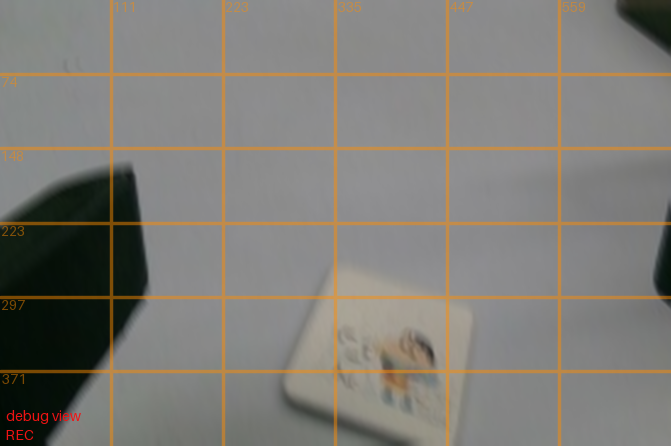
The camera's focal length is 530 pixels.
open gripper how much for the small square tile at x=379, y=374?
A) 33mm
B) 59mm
B
